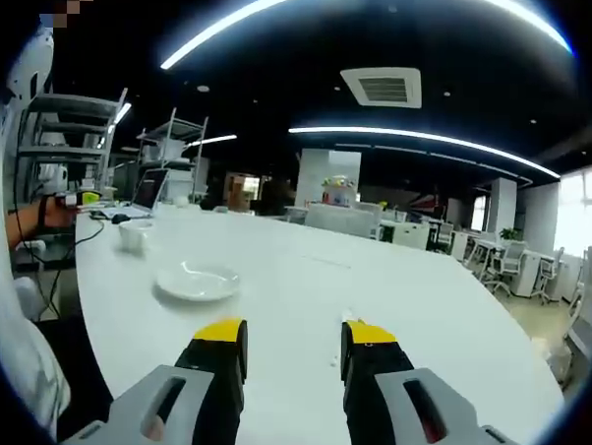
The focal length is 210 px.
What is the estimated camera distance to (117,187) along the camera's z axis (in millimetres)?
4318

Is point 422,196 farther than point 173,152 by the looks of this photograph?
Yes

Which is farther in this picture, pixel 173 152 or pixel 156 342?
pixel 173 152

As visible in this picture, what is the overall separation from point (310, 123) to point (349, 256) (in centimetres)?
407.5

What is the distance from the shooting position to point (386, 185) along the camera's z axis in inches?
195.06

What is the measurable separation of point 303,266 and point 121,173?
6570 mm

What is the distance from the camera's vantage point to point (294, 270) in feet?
1.604

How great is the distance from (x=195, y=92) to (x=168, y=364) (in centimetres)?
403.8

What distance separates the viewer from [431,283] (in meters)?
0.468

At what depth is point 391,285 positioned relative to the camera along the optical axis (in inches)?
17.63

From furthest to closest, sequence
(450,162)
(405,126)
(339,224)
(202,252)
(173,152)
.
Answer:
(450,162)
(405,126)
(173,152)
(339,224)
(202,252)

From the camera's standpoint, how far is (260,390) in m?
0.140

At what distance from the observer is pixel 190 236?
64.4cm

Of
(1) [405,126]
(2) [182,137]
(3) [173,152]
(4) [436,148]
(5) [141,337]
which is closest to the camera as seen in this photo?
(5) [141,337]

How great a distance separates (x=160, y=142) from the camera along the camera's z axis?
252.8cm

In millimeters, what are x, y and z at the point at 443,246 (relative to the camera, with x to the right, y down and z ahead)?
(3780, 605, 4352)

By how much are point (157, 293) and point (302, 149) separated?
19.699 feet

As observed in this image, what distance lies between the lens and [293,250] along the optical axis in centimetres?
67.5

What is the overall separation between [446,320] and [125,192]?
22.394 ft

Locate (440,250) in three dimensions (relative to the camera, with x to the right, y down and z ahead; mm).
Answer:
(3581, 683, 4237)

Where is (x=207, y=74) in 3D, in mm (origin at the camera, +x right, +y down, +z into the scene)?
(-1340, -2255, 2348)

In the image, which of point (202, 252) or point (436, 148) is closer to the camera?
point (202, 252)

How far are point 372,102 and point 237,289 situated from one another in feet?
10.122
